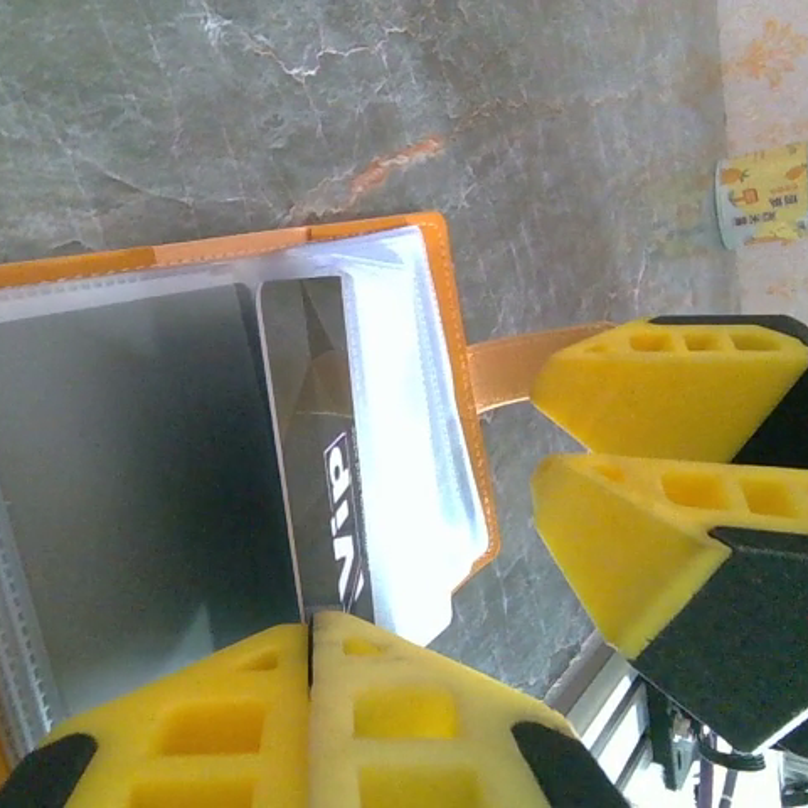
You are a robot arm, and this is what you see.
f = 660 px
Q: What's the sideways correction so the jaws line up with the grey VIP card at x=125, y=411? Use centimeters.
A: About 3.1 centimeters left, I think.
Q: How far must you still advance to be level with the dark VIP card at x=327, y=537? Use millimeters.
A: Roughly 28 millimeters ahead of the tips.
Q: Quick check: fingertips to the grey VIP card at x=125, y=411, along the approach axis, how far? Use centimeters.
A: The grey VIP card at x=125, y=411 is 2.3 centimeters ahead.
